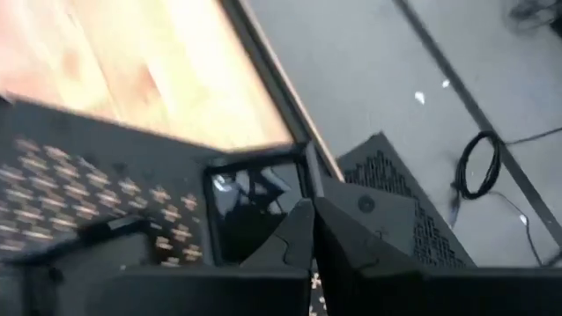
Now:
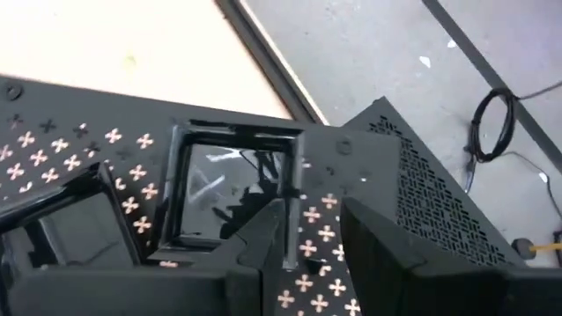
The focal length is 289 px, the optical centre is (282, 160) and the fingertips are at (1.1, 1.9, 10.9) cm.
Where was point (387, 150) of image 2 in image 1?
[404, 211]
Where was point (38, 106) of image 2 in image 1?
[81, 139]
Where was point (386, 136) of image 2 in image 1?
[401, 198]
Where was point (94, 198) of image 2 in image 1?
[129, 236]
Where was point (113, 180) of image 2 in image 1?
[147, 218]
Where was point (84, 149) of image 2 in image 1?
[122, 185]
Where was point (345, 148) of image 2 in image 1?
[368, 207]
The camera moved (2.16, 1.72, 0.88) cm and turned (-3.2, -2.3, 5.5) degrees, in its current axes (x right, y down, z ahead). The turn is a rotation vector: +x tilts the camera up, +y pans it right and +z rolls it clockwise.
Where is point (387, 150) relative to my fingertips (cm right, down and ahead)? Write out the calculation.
Match in image 1: (404, 211)
Lens distortion: small
With the camera's turn undone = (404, 211) rotated by (3.2, 2.3, -5.5) degrees = (421, 183)
Parallax in x = 421 - 387 = 34 px
Pixels from centre = 421 - 282 = 139 px
Depth = (focal length * move right - pixels from centre * move ahead) / parallax = (289 * 2.16 - 139 * 0.88) / 34 = (624.24 - 122.32) / 34 = 501.92 / 34 = 14.8 cm
Right of the camera = (x - centre x) * depth / focal length = (387 - 282) * 14.8 / 289 = 5.4 cm
Down from the camera = (y - centre y) * depth / focal length = (150 - 160) * 14.8 / 289 = -0.5 cm
Offset = (right, down, depth) - fingertips = (5.4, -0.5, 14.8) - (1.1, 1.9, 10.9) = (4.3, -2.4, 3.9) cm
Between the fingers? no
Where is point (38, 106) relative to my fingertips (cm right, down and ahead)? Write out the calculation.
Match in image 1: (81, 139)
Lens distortion: small
With the camera's turn undone = (81, 139) rotated by (3.2, 2.3, -5.5) degrees = (95, 142)
Parallax in x = 95 - 38 = 57 px
Pixels from centre = 95 - 282 = -187 px
Depth = (focal length * move right - pixels from centre * move ahead) / parallax = (289 * 2.16 - (-187) * 0.88) / 57 = (624.24 - (-164.56)) / 57 = 788.8 / 57 = 13.8 cm
Right of the camera ≈ -11.8 cm
Down from the camera ≈ -2.7 cm
Offset = (right, down, depth) - fingertips = (-11.8, -2.7, 13.8) - (1.1, 1.9, 10.9) = (-12.9, -4.6, 2.9) cm
Between the fingers? no
